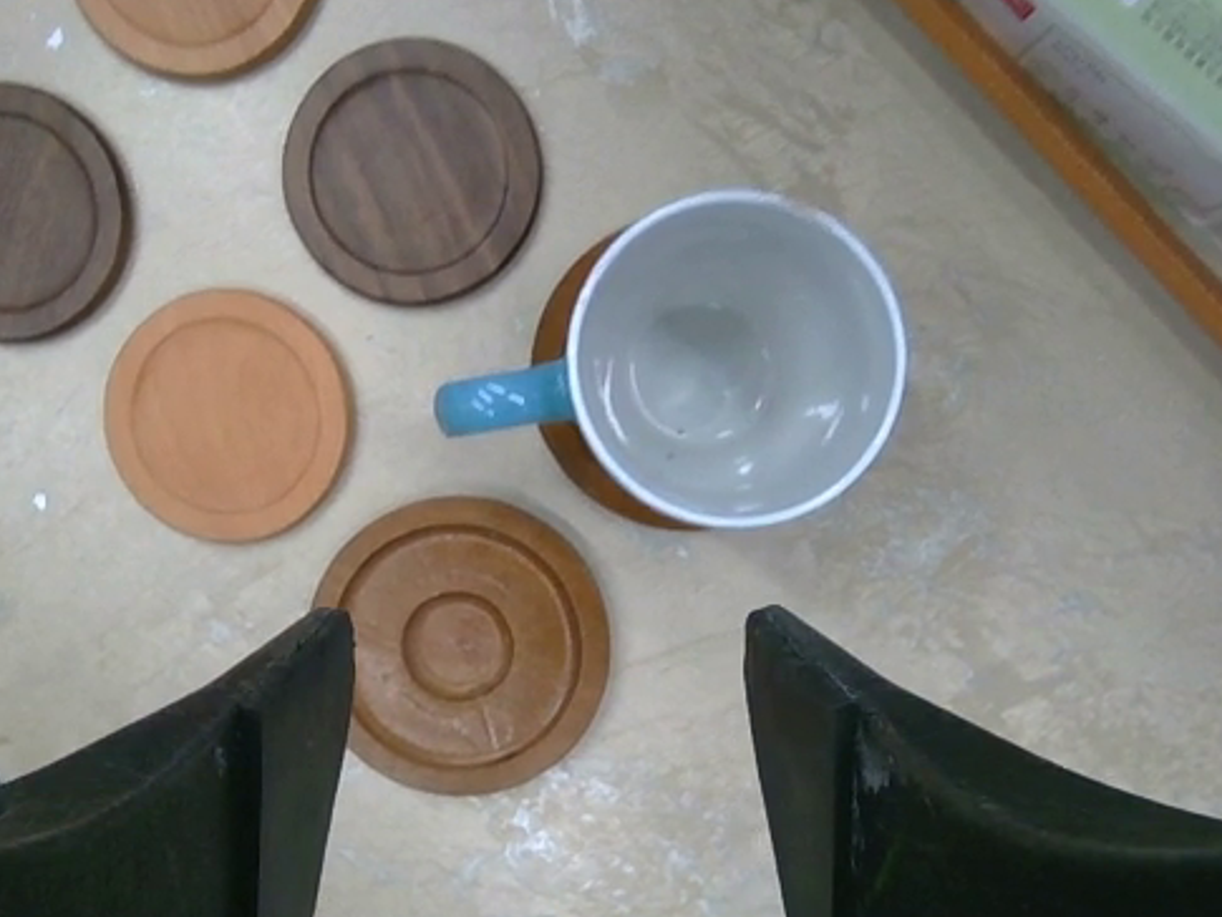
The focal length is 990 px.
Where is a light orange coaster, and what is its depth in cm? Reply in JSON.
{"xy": [228, 419], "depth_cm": 35.4}
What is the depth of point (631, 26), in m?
0.34
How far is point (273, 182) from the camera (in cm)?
34.9
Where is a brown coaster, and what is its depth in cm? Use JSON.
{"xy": [479, 613], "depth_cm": 35.8}
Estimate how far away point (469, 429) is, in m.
0.26
